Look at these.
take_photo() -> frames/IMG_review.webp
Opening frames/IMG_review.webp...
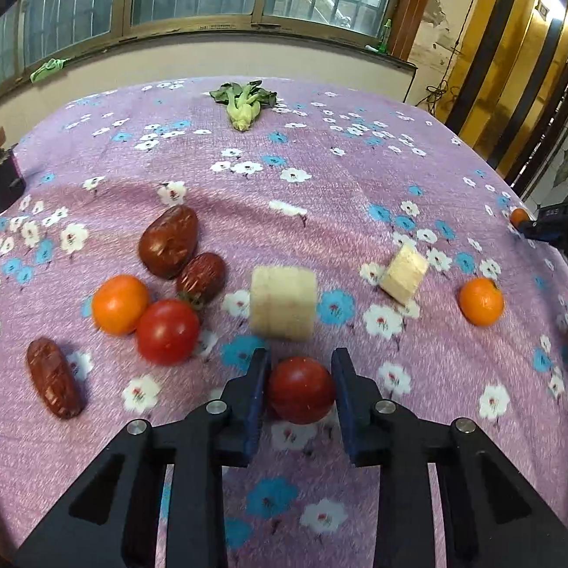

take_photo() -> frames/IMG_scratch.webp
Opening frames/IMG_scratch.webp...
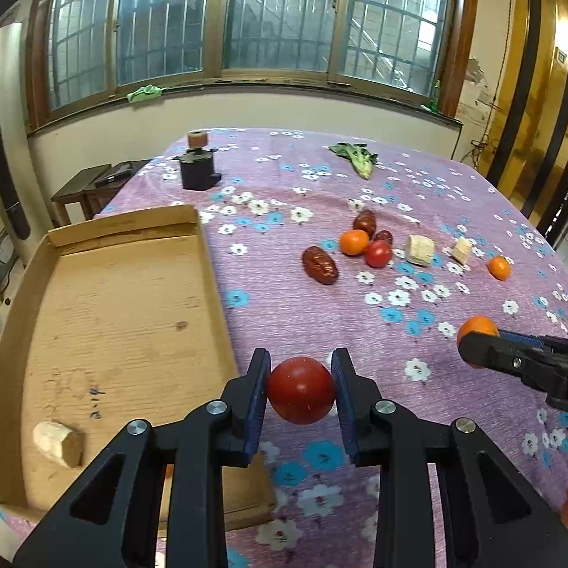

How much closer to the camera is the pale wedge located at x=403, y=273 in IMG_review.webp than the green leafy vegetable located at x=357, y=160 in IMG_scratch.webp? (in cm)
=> 35.7
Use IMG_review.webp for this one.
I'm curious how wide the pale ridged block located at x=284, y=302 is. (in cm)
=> 3.0
